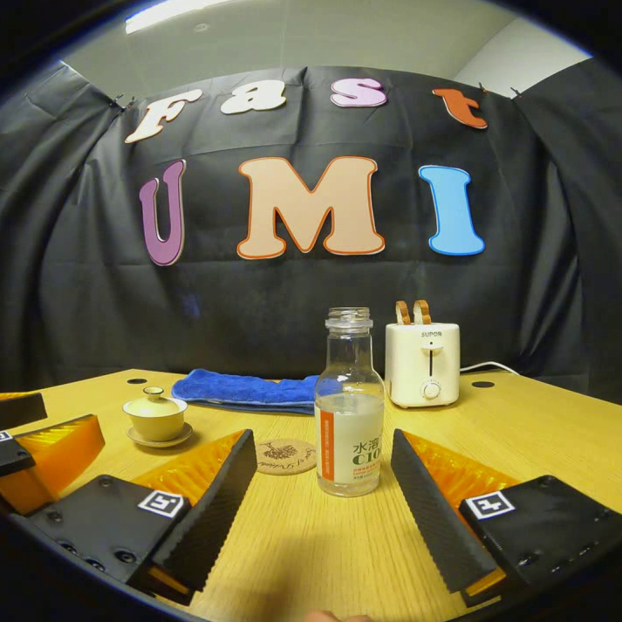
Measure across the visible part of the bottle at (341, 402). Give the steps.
True size ≈ 5.7 cm
Edges: (315, 402), (383, 402)
Size in pixels = 383 - 315 = 68 px
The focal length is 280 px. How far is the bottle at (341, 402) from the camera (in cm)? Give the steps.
Depth = focal length · true size / size in pixels = 280 · 5.7 / 68 = 23.5 cm
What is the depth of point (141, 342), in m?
0.688
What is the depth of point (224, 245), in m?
0.631
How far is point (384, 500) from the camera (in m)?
0.205
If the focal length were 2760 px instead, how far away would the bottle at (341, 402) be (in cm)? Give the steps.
Depth = focal length · true size / size in pixels = 2760 · 5.7 / 68 = 231.4 cm
